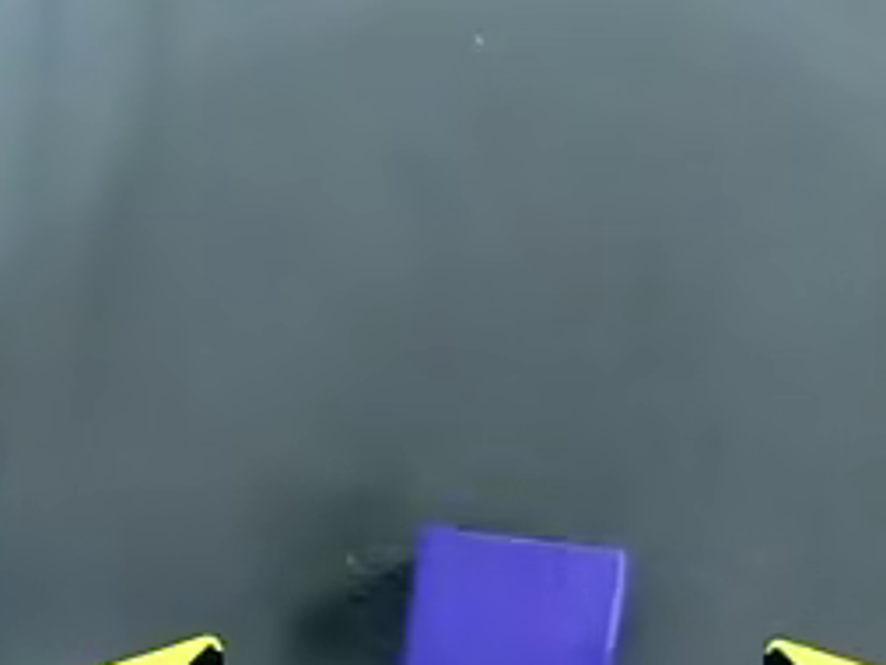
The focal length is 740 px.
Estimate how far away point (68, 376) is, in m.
0.151
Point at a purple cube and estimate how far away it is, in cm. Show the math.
Pixel: (513, 614)
Edge pixels: (406, 630), (615, 653)
Size in pixels = √((615 - 406)² + (653 - 630)²) = 210 px
Real size ≈ 3.0 cm
Depth = focal length × real size / size in pixels = 740 × 3.0 / 210 = 10.6 cm
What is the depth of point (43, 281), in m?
0.159
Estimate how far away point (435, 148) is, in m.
0.158
